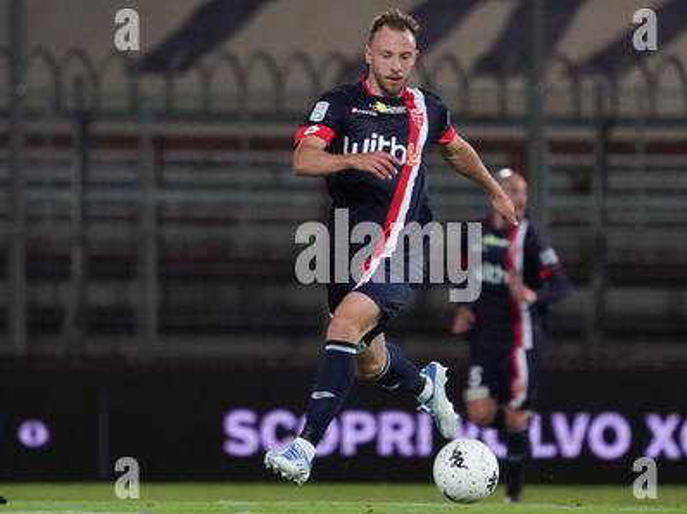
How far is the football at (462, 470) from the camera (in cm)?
1034.4
